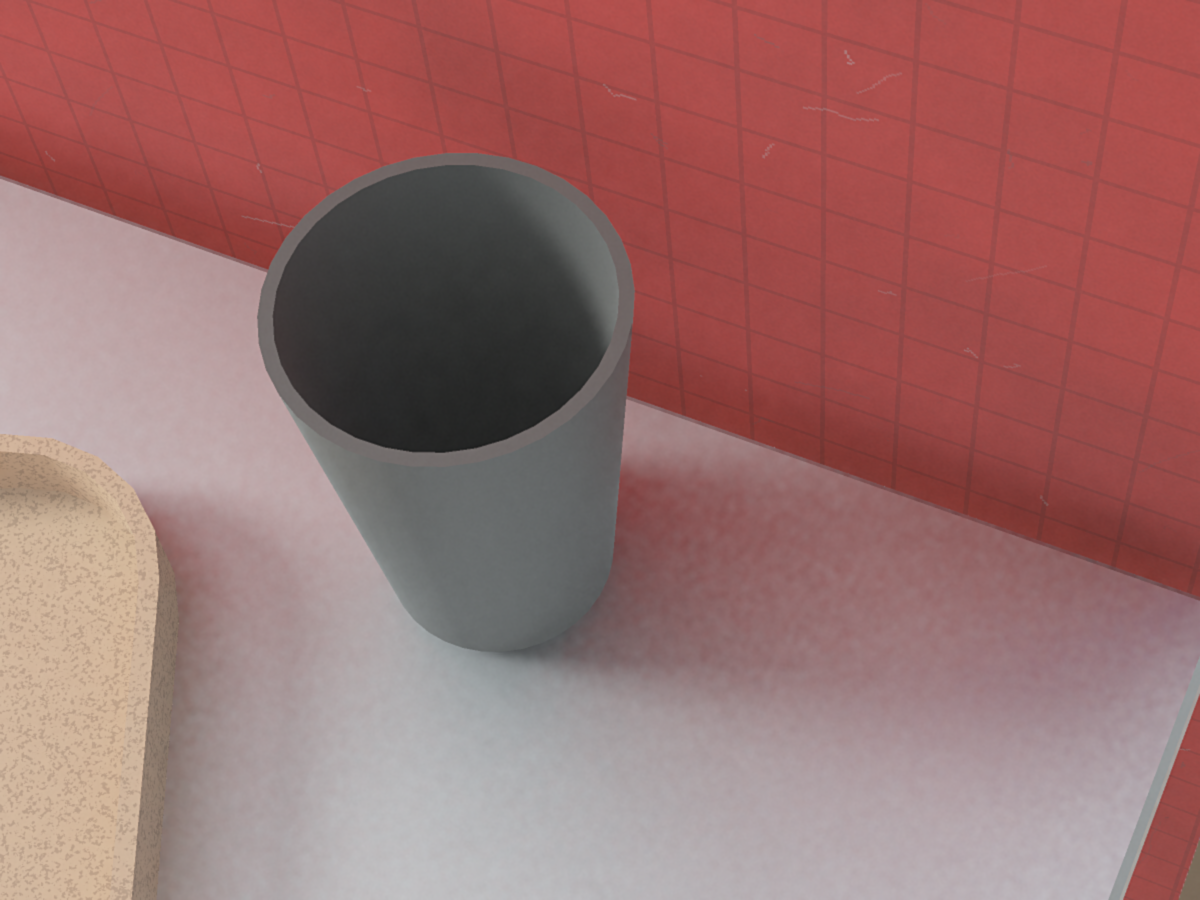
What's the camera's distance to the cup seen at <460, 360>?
53.6 centimeters
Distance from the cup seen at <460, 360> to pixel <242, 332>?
7.9 centimeters
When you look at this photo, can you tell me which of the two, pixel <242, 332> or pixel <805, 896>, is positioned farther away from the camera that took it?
pixel <242, 332>
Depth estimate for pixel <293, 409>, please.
46.2 centimeters
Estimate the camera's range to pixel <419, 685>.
54.0 centimeters
